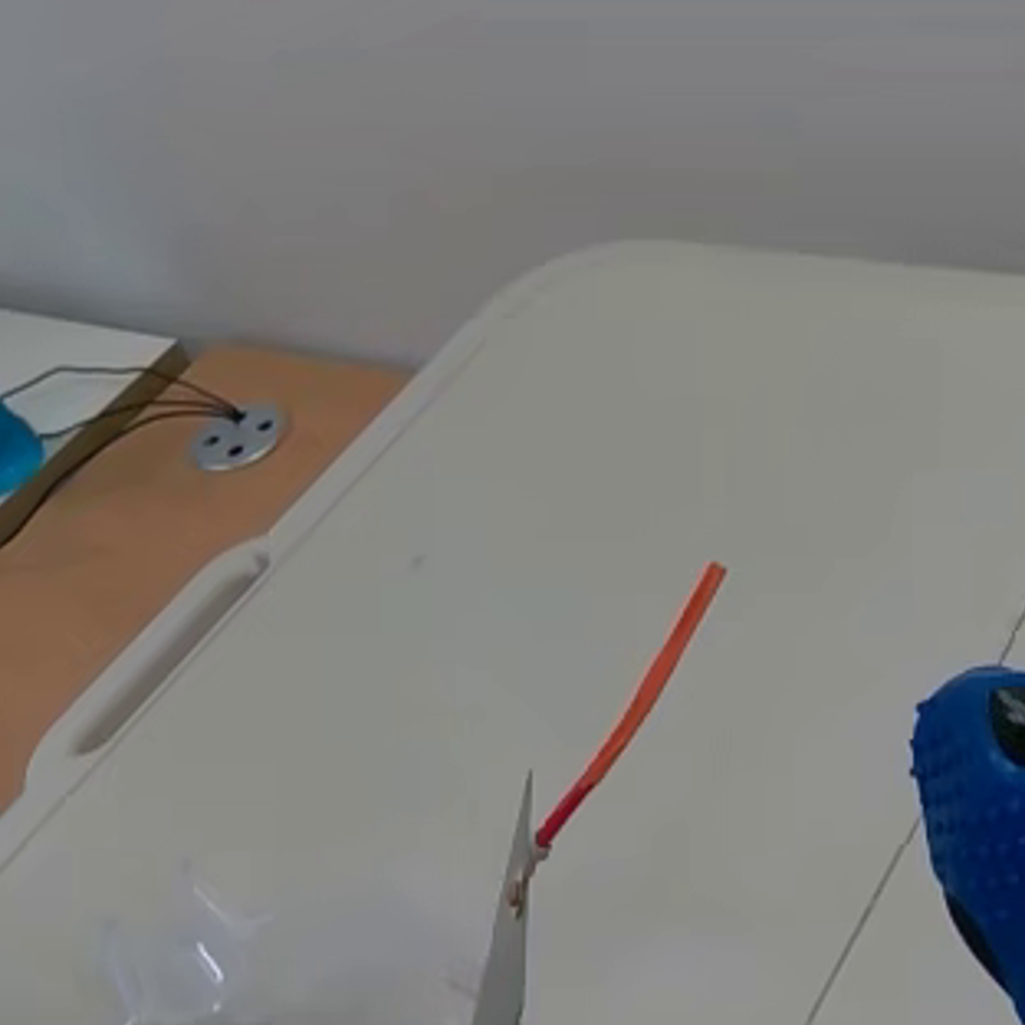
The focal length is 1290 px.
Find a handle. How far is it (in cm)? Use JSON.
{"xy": [234, 573], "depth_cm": 49.9}
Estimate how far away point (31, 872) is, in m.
0.413
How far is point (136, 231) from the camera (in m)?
0.994
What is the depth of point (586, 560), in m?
0.442
